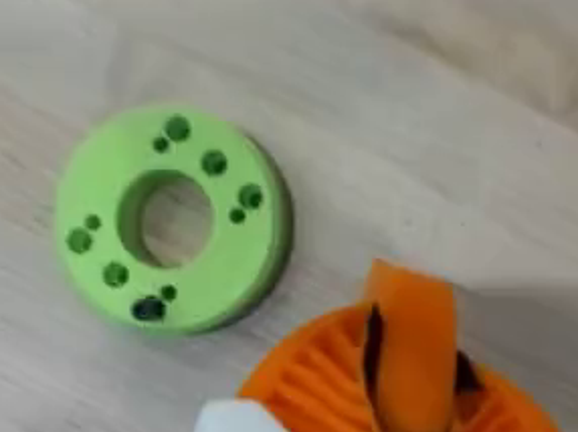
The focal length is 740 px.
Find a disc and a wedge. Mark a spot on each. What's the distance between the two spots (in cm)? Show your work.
Disc: at (172, 217), depth ≈ 30.1 cm
Wedge: at (411, 354), depth ≈ 18.1 cm
Offset across the image ≈ 10.7 cm
Depth offset = 30.1 − 18.1 = 12.0 cm
Total distance = √(offset across the image² + depth offset²) = √(10.7² + 12.0²) = 16.1 cm
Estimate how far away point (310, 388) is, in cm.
16.8
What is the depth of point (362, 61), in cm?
29.7
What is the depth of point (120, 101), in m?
0.302
